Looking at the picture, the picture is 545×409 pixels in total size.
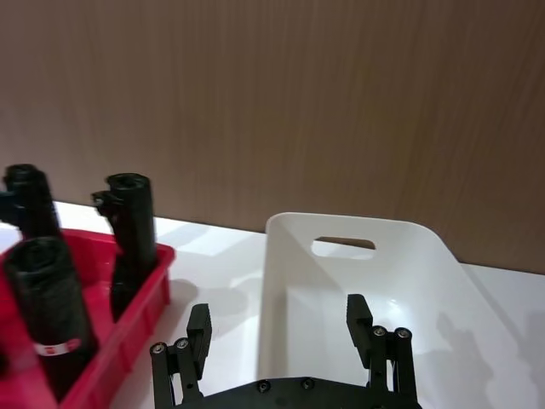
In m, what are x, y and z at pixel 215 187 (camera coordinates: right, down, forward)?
(-0.088, -0.027, 0.536)

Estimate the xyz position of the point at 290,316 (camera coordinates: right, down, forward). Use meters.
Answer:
(0.024, 0.135, 0.405)

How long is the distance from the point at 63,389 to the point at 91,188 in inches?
15.30

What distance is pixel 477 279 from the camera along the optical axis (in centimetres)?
49.6

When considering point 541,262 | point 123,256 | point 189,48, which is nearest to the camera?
point 123,256

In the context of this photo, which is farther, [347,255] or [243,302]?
[347,255]

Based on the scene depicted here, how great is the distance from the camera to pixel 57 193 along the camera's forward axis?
0.593 meters

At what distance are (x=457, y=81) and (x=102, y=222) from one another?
561mm

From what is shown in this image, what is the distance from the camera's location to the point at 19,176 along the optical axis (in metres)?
0.332

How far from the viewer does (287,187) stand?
20.29 inches

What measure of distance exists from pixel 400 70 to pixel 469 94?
3.57 inches

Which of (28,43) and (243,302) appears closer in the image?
(243,302)

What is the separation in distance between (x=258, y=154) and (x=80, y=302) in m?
0.317

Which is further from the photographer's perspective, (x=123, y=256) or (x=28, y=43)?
(x=28, y=43)

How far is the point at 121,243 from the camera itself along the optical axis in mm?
339

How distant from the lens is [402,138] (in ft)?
1.481

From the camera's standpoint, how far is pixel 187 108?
481mm

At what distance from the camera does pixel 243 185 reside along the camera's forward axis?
52.6 centimetres

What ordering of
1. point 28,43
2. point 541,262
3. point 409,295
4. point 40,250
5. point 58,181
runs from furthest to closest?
1. point 58,181
2. point 541,262
3. point 28,43
4. point 409,295
5. point 40,250

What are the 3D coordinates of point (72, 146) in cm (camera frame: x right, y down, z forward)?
(-32.2, -9.5, 54.0)

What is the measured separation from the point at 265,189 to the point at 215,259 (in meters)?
0.130

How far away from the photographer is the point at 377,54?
408mm

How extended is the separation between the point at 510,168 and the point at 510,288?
0.176 meters
